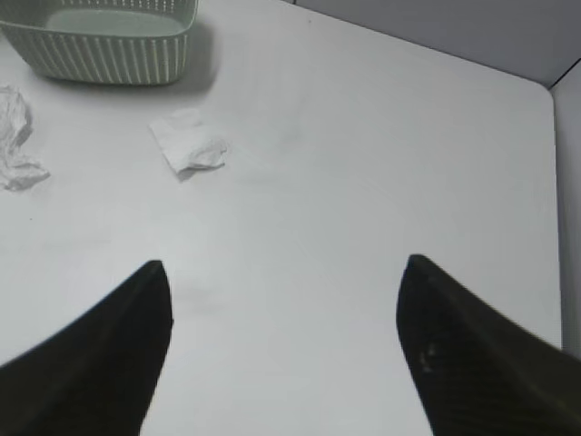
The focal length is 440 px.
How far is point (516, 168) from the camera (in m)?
0.545
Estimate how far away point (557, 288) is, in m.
0.479
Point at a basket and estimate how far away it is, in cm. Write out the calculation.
Location: (95, 41)
Edge pixels: (10, 42), (190, 42)
Apparent size = 190 − 10 = 180 px
Physical size ≈ 17.8 cm
Distance from the camera = focal length × physical size ÷ apparent size = 440 × 17.8 ÷ 180 = 43.5 cm
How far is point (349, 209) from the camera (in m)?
0.489
